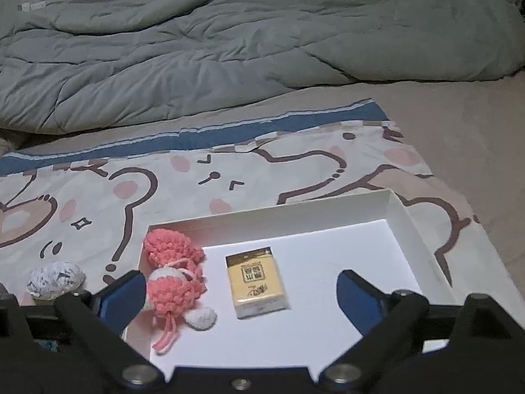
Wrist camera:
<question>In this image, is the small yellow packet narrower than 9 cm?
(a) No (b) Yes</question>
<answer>(b)</answer>
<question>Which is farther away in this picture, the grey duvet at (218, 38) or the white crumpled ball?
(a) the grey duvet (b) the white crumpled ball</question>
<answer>(a)</answer>
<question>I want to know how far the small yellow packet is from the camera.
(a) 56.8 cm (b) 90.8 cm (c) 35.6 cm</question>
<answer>(c)</answer>
